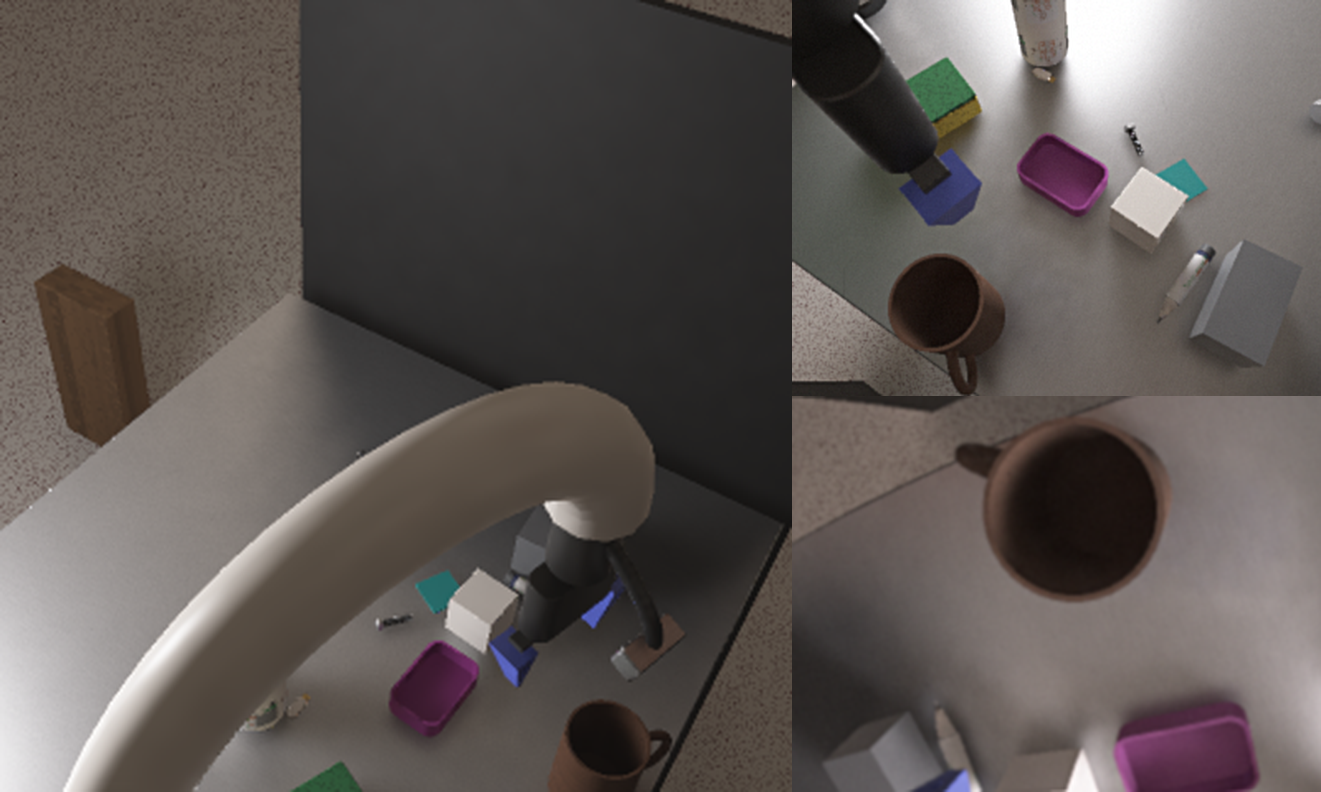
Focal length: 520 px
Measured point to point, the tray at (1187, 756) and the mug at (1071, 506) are 7.6 in apart.
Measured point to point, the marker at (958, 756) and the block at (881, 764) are 2.4 in apart.
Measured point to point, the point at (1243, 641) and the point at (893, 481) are 44.6 in apart.
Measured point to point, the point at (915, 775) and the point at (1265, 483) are 12.8 in apart.
